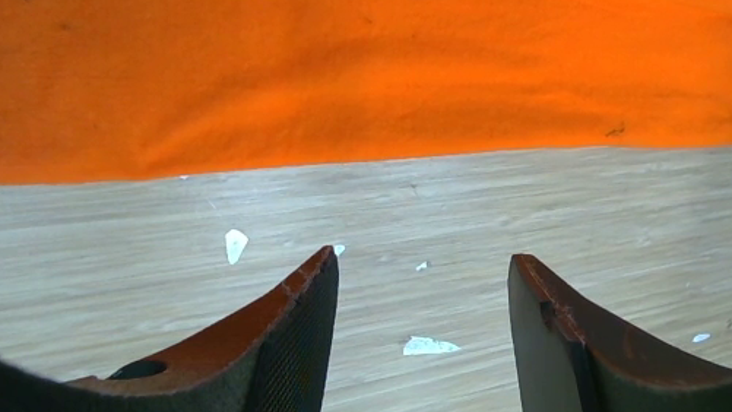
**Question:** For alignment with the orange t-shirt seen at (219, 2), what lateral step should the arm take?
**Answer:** 3.0 in left or so.

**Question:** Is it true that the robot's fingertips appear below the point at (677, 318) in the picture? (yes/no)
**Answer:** No.

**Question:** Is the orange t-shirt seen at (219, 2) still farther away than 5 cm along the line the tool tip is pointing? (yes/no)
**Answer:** Yes.

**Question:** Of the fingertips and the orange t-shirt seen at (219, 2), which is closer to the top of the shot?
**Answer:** The orange t-shirt seen at (219, 2) is nearer the top of the shot than the fingertips.

